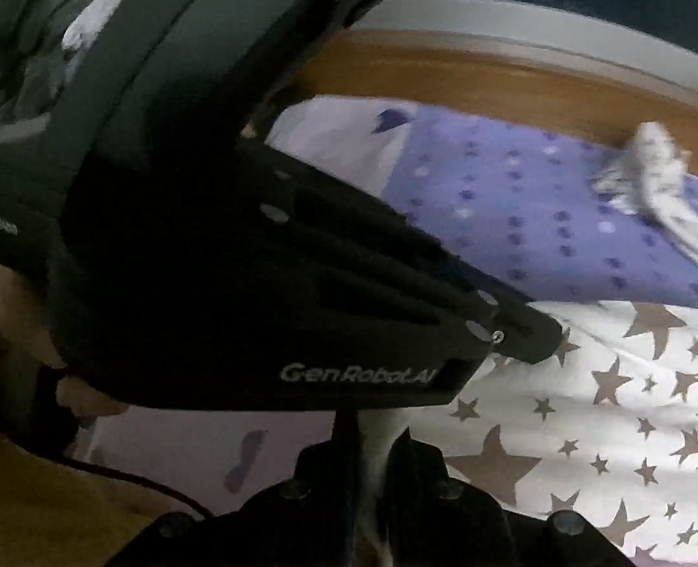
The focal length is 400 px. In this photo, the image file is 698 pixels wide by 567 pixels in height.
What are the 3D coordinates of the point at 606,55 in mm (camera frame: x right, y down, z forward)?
(327, -304, 369)

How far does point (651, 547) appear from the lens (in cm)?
13.1

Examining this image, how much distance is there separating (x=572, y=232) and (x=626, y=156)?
11.8 cm

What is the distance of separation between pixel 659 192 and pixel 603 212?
0.076m

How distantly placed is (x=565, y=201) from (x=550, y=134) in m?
0.109

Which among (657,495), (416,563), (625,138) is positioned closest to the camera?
(416,563)

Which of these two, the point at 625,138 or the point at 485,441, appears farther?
the point at 625,138

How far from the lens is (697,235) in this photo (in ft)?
0.851

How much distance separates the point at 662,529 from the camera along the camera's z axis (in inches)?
5.29

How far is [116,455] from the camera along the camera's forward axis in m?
0.230

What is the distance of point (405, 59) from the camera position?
0.391m

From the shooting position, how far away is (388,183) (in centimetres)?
34.0

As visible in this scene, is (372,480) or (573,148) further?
(573,148)

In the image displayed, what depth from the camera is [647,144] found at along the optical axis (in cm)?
27.4

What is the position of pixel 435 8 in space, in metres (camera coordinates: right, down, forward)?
(0.109, -0.364, 0.421)

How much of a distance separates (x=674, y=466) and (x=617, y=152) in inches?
12.97

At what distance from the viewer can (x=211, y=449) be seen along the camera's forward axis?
0.228 meters

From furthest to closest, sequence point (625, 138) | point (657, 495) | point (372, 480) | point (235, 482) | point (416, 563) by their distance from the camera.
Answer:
point (625, 138)
point (235, 482)
point (657, 495)
point (372, 480)
point (416, 563)

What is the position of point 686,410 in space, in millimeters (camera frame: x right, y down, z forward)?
(202, 72, 164)

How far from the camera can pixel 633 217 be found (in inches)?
11.25

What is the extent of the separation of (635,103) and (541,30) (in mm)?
168

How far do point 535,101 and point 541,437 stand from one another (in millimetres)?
344

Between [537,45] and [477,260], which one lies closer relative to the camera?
[477,260]
